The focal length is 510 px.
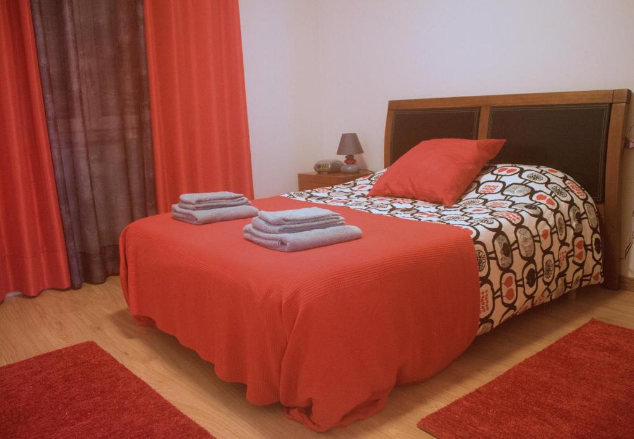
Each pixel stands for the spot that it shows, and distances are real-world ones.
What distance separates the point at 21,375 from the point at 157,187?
1611 millimetres

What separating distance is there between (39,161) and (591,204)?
315 centimetres

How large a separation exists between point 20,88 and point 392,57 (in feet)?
8.25

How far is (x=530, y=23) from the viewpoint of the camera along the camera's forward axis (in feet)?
9.93

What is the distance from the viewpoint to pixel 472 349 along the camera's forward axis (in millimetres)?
2227

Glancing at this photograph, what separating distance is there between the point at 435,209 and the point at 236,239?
108 cm

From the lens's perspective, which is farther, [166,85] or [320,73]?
[320,73]

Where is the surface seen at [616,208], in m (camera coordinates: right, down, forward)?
(1.62, -0.06, 2.73)

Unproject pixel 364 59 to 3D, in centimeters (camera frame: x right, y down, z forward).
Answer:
(39, -129, 406)

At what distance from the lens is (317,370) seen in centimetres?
155

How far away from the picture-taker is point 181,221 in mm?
2441

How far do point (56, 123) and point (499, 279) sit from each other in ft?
8.45

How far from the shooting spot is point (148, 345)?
235 cm

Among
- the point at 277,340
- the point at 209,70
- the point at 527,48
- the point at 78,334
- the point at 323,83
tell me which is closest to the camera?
the point at 277,340

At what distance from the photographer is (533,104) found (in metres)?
2.98

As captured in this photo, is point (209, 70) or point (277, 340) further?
point (209, 70)

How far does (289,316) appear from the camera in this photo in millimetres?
1542

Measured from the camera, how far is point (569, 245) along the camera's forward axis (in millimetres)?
2549

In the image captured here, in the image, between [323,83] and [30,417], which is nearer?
[30,417]

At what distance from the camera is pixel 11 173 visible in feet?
9.49

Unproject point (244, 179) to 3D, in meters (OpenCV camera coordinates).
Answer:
(-0.57, -0.32, 3.96)

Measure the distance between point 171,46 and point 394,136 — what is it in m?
1.70

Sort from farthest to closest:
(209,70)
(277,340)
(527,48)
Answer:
(209,70) → (527,48) → (277,340)
